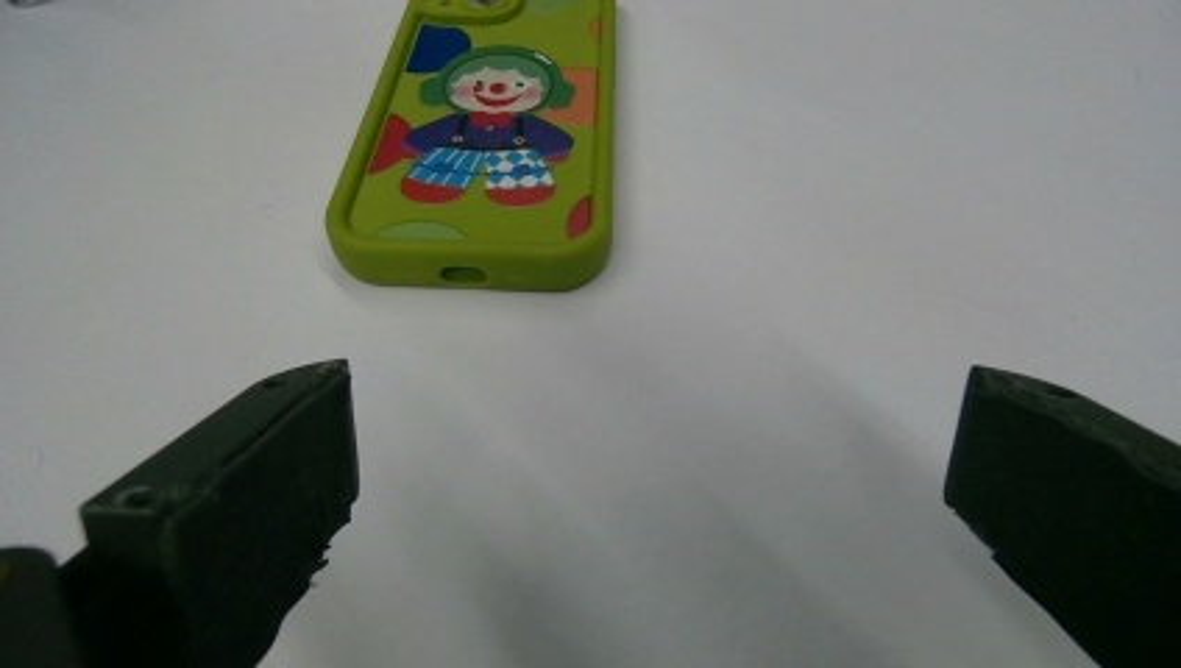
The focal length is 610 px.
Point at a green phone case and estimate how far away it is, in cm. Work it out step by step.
Position in the image: (469, 207)
Opposite edges: (359, 141), (612, 145)
Span in pixels = √((612 − 359)² + (145 − 141)²) = 253 px
Physical span ≈ 7.3 cm
Distance = focal length × physical span / span in pixels = 610 × 7.3 / 253 = 17.6 cm
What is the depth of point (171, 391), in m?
0.144
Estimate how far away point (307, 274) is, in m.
0.164
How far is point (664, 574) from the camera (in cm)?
12.0
